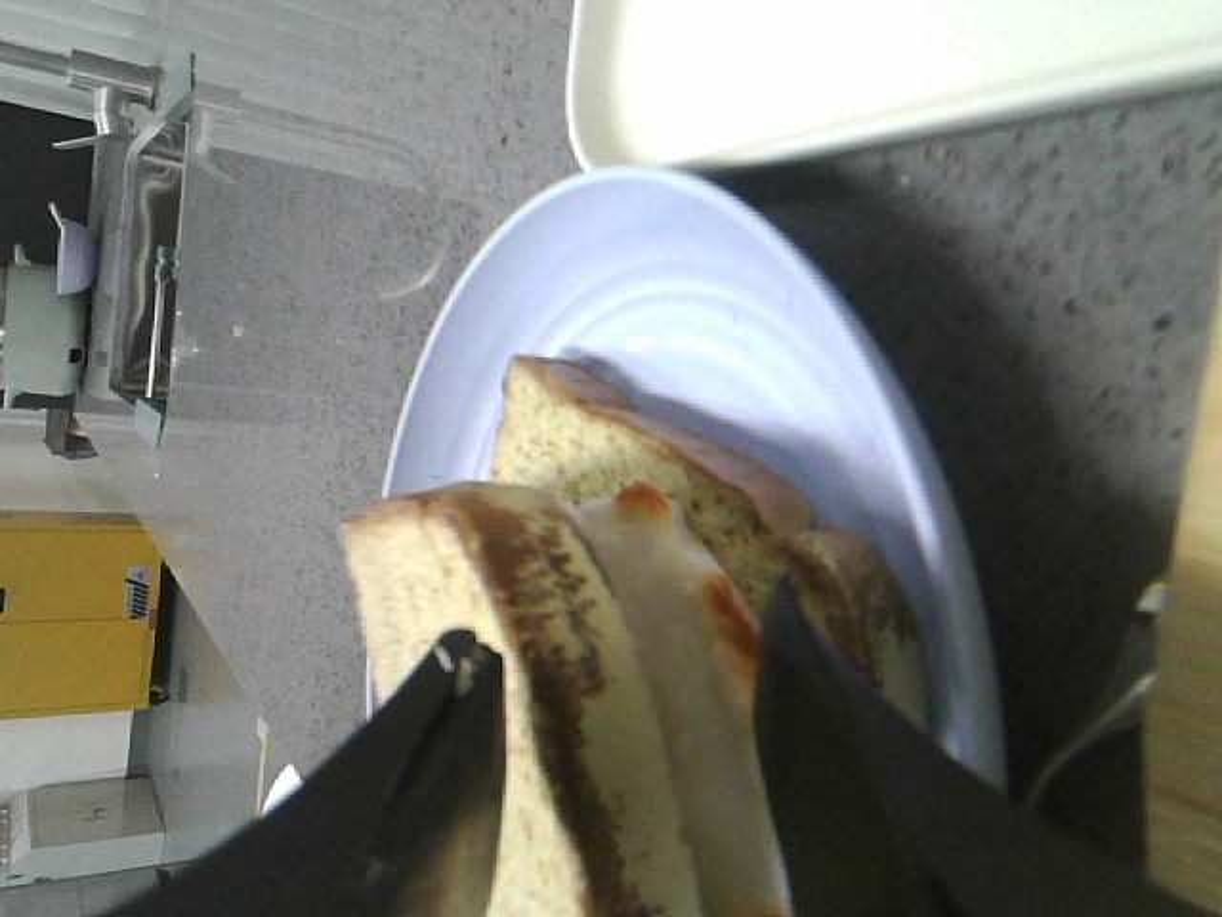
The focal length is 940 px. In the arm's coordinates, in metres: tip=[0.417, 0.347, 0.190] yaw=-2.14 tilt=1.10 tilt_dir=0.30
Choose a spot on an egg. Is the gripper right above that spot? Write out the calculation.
Egg: pixel (671, 612)
Spot straight below the gripper: (896, 687)
Gap right in the picture: about -0.025 m
Gap up in the picture: about 0.013 m
Picture right, in the arm's axes = (cos(yaw), sin(yaw)) = (cos(-2.14), sin(-2.14)) = (-0.539, -0.842)
Picture up, in the arm's axes = (-sin(yaw), cos(yaw)) = (0.842, -0.539)
Move = gap right * picture right + gap up * picture up = -0.025 * (-0.539, -0.842) + 0.013 * (0.842, -0.539) = (0.024, 0.014) m
New position = tip + move = (0.417, 0.347) + (0.024, 0.014) = (0.441, 0.361) m
Length of the move = sqrt(0.024^2 + 0.014^2) = 0.028 m
Lined up (within 0.02 m)? 0.028 >= 0.02, so no
